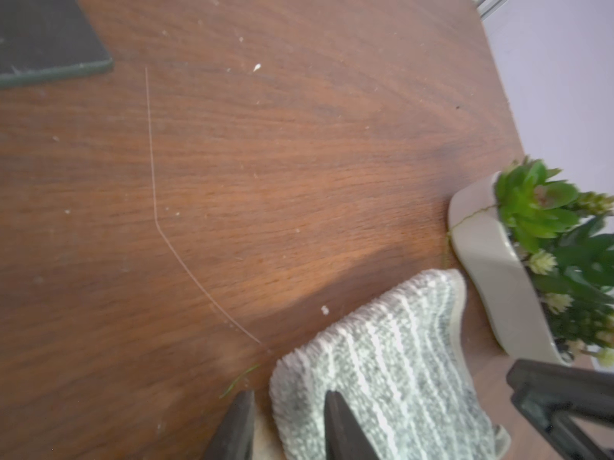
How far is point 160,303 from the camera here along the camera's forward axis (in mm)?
102

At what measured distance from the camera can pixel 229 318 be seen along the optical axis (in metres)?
0.119

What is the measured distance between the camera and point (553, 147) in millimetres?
483

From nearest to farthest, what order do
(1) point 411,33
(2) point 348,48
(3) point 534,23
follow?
(2) point 348,48 → (1) point 411,33 → (3) point 534,23

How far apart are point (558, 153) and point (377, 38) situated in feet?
1.368

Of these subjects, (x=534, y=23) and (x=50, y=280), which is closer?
(x=50, y=280)

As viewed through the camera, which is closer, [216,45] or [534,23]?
[216,45]

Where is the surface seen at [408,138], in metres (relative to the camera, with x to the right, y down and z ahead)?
(0.094, -0.080, 0.256)

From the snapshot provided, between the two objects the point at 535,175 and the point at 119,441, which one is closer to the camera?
the point at 119,441

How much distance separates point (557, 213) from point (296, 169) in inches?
7.20

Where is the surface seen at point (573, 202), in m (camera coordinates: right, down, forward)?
(0.185, -0.018, 0.197)

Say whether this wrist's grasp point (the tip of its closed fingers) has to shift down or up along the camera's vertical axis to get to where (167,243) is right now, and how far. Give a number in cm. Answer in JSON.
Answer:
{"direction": "up", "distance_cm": 4.8}

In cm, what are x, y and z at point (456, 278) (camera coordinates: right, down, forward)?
(9.9, 3.1, 18.0)

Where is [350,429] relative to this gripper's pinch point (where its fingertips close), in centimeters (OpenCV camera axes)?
(2.0, -0.2, -2.2)

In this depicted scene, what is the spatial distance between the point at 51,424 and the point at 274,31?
22.9 centimetres

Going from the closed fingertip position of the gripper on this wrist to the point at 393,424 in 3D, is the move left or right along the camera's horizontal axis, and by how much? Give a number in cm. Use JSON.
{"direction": "right", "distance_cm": 5.2}

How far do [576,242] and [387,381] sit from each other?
0.552 ft

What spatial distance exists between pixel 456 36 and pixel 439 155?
0.752ft

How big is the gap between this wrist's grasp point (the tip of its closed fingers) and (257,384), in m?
0.033

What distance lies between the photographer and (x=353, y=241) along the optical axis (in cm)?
17.9

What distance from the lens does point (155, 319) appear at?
0.100 meters

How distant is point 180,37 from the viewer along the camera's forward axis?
142 mm

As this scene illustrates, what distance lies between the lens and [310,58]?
0.203m

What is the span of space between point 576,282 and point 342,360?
18.6 centimetres

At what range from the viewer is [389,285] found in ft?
0.610

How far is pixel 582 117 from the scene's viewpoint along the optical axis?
0.458 meters

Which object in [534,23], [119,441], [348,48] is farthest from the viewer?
[534,23]
